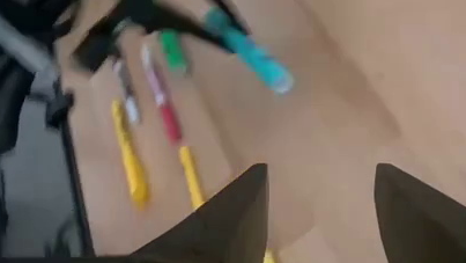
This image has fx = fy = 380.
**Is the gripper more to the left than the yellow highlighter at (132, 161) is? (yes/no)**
no

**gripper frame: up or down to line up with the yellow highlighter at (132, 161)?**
In the gripper frame, the vertical direction toward the yellow highlighter at (132, 161) is down.

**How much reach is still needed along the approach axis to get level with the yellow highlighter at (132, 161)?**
Along where the gripper points, the separation between its tips and the yellow highlighter at (132, 161) is 25.5 centimetres.

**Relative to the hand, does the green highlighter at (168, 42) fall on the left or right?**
Measured against the claw, the green highlighter at (168, 42) lies left.

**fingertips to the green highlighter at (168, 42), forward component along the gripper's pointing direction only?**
The forward distance from the fingertips along the tool axis to the green highlighter at (168, 42) is 31.3 centimetres.

